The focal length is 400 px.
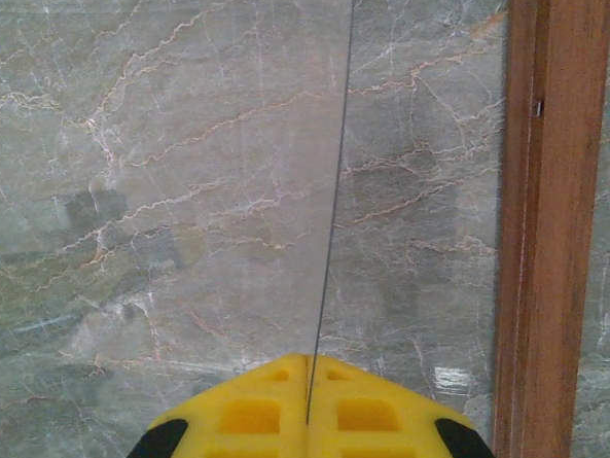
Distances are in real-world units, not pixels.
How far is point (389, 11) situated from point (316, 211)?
0.069 metres

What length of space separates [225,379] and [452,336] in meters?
0.093

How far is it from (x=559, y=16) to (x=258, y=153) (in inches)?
3.83

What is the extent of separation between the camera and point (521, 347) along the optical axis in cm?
13.3

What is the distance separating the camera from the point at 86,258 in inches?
6.58

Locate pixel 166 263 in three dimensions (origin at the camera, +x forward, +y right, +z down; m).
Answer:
(0.161, -0.055, 0.014)

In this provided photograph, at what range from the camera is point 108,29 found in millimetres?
142

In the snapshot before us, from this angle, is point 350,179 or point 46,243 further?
point 46,243

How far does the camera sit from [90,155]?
156mm

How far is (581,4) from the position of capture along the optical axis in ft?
0.340

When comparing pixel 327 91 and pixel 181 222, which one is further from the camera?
pixel 181 222

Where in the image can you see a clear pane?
(331, 237)

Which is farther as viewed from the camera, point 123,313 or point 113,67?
point 123,313

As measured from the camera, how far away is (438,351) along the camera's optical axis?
148mm

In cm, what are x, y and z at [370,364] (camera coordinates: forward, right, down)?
(15.4, 2.5, 5.2)

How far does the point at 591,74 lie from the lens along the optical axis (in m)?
0.108

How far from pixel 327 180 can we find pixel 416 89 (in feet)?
0.136

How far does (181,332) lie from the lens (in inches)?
6.58
